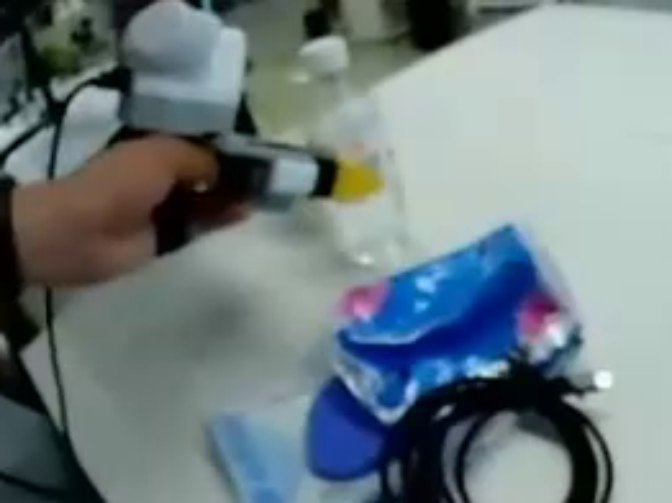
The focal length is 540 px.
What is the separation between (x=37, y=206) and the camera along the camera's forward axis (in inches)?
10.37

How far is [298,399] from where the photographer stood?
32.8cm

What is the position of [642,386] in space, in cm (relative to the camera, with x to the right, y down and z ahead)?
(16.7, 7.3, 25.7)

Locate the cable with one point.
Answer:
(496, 473)

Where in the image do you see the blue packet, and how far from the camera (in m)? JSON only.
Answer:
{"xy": [457, 324], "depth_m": 0.299}

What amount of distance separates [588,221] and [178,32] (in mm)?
323

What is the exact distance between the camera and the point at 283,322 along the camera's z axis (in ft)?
1.340

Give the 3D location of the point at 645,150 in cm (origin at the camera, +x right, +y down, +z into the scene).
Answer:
(28.9, -10.7, 45.7)

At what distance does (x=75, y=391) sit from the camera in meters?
0.436

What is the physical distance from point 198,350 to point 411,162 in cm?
28.9

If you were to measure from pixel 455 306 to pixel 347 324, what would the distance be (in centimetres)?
6.5

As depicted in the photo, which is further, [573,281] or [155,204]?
[573,281]

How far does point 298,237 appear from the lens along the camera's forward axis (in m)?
0.504

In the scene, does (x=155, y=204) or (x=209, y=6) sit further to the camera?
(x=209, y=6)

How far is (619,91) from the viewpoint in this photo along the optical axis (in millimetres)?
589

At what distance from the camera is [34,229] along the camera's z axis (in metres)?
0.261

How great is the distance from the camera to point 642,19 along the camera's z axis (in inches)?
34.21

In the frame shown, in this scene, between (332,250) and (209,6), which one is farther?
(209,6)

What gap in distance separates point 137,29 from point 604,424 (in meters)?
0.330
